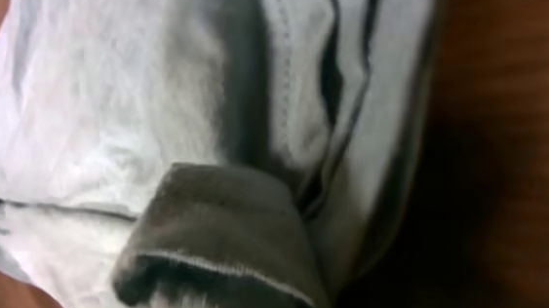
1. How far would I have to move to get from point (16, 153) to the shirt @ (218, 244) in a straight line in metres? Return JSON.
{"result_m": 0.248}
2. I'd like the distance from the camera to point (156, 225). I need it in metres. Return JSON.
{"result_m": 0.075}
3. Tell me how far into the scene the shirt @ (218, 244) sits, measured from the camera. I need it in metres. Return JSON.
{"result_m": 0.070}
4. Next: depth of point (74, 253) minus depth of point (104, 57). I need it in metres. Return JSON.
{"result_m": 0.085}
5. Could you tell me how far apart point (104, 57) and point (156, 225) really are in metres? Return JSON.
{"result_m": 0.094}
6. How far would I have to move to get from point (310, 57) to point (74, 253) in a straight line in metres? Return JSON.
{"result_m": 0.222}
7. Find which of point (209, 171) and point (16, 153) lies farther from the camera. Return JSON.
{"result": "point (16, 153)"}
8. What's the distance from my viewpoint to point (150, 238) in metres? Return JSON.
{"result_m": 0.073}
